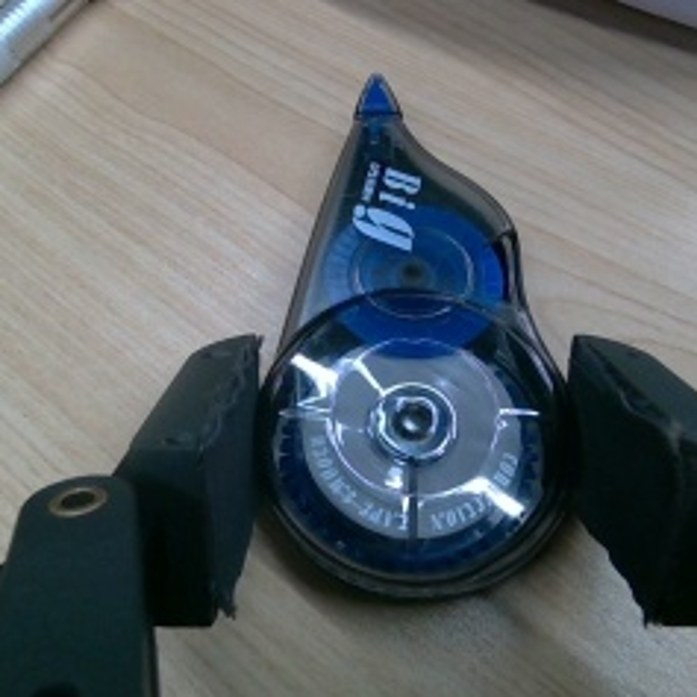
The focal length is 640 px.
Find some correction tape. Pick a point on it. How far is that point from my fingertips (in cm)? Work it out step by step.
Where the fingertips would meet: pixel (414, 389), depth ≈ 11.2 cm
Correction tape: pixel (413, 407), depth ≈ 8.6 cm
Ahead = object depth − fingertip depth = 8.6 − 11.2 = -2.6 cm
Right of the fingertips ≈ -0.2 cm
Down from the fingertips ≈ 0.1 cm
Total distance = √(ahead² + right² + down²) = √((-2.6)² + (-0.2)² + 0.1²) = 2.6 cm
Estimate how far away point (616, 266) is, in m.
0.127
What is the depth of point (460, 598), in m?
0.098
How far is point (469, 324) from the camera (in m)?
0.089
